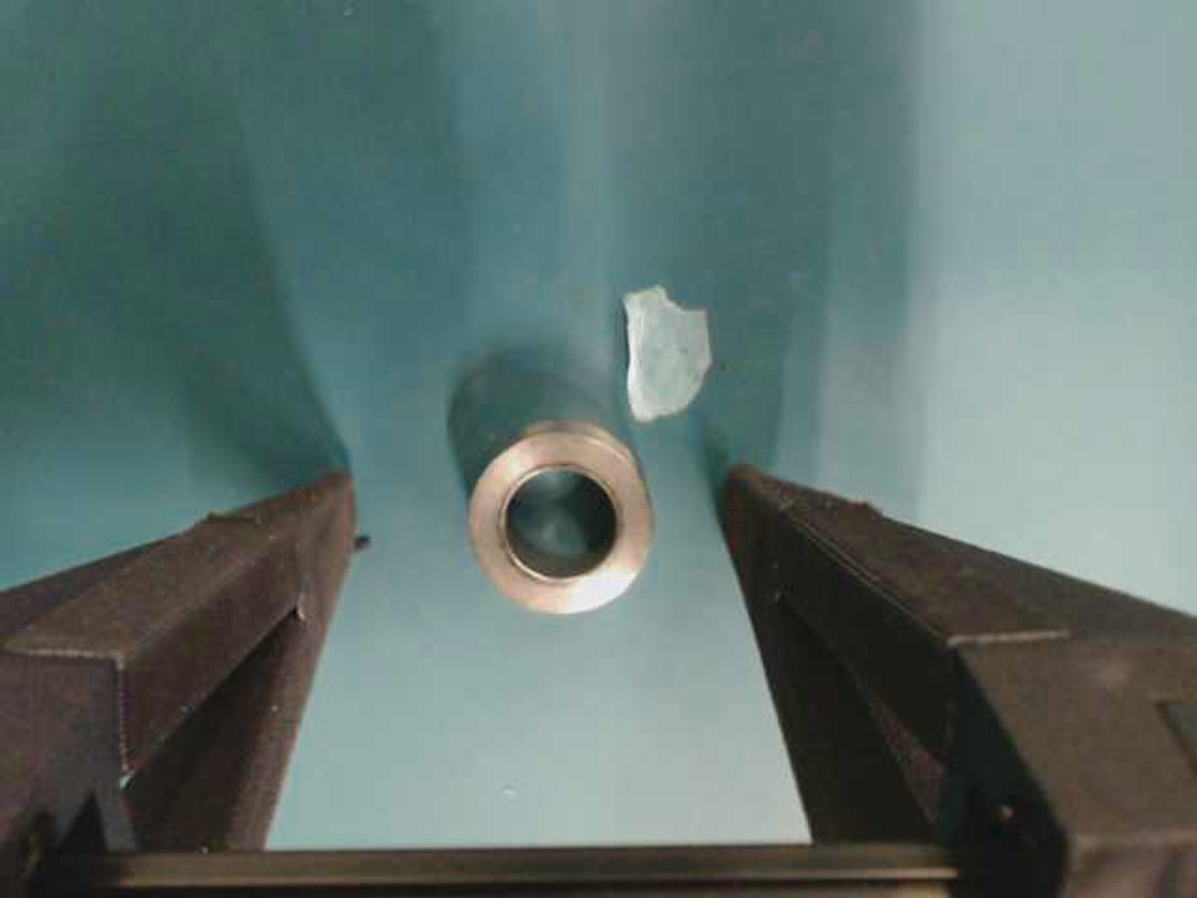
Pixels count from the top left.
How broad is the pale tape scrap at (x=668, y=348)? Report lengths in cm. 1.2 cm
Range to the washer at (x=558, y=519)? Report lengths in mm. 178 mm
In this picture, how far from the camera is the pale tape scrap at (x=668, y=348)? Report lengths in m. 0.174 m
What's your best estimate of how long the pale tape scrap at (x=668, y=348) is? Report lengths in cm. 1.8 cm
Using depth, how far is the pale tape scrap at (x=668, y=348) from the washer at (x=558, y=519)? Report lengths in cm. 3.0 cm
